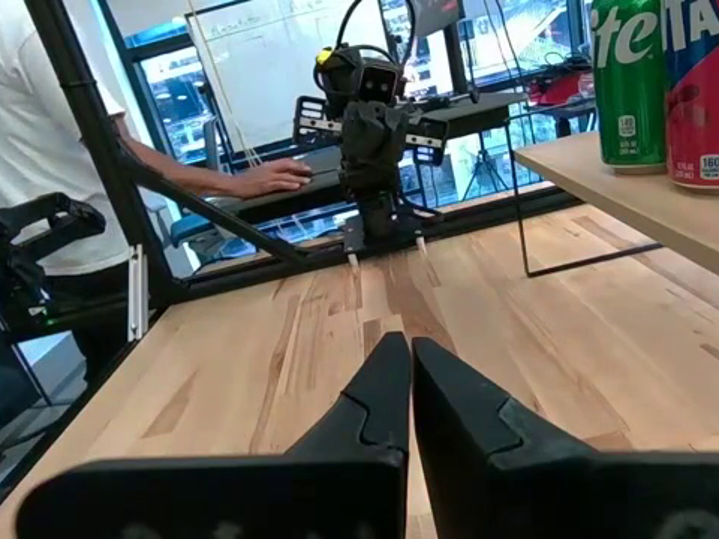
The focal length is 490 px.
- Is the separation between the surface at column 424, row 250 and the camera under 60 inches? (Y/N)
- Y.
- Which is closer to where the photo was taken from, the surface at column 387, row 253 or the surface at column 264, row 86?
- The surface at column 387, row 253.
- What's the range from the camera to the surface at column 635, row 165? A rough figure will do.
- Roughly 12 inches.
- Estimate the distance that separates the surface at column 635, row 165 and the surface at column 277, row 442. A rough figure will do.
- Roughly 13 inches.
